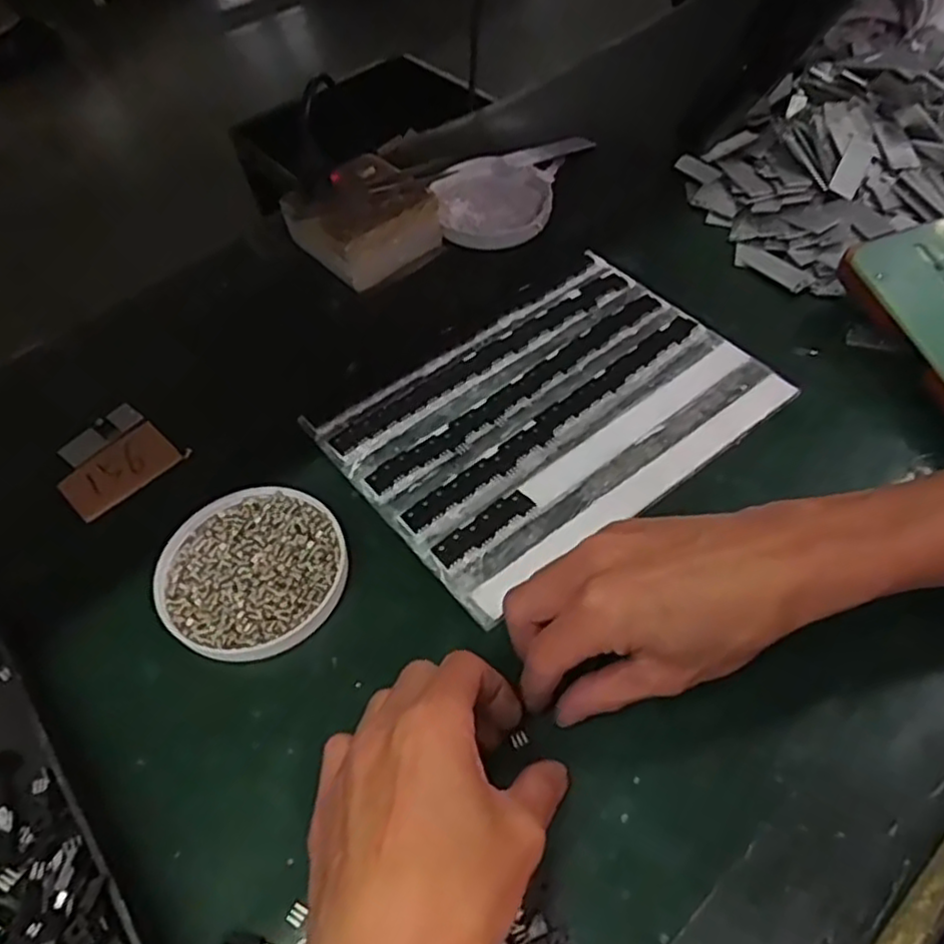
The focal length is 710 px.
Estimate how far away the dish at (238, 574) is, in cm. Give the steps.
Edge pixels: (153, 575), (348, 575)
True size ≈ 10.6 cm
Apparent size = 348 - 153 = 195 px
Distance = focal length · true size / apparent size = 710 · 10.6 / 195 = 38.6 cm
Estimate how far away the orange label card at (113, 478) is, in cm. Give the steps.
Edge pixels: (69, 505), (166, 438)
True size ≈ 7.4 cm
Apparent size = √((166 - 69)² + (505 - 438)²) = 118 px
Distance = focal length · true size / apparent size = 710 · 7.4 / 118 = 44.5 cm
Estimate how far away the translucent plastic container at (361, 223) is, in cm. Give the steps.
Edge pixels: (306, 253), (427, 189)
True size ≈ 10.5 cm
Apparent size = √((427 - 306)² + (253 - 189)²) = 137 px
Distance = focal length · true size / apparent size = 710 · 10.5 / 137 = 54.4 cm
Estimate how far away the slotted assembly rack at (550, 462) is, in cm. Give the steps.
Edge pixels: (390, 528), (681, 309)
True size ≈ 22.5 cm
Apparent size = √((681 - 390)² + (528 - 309)²) = 364 px
Distance = focal length · true size / apparent size = 710 · 22.5 / 364 = 43.9 cm
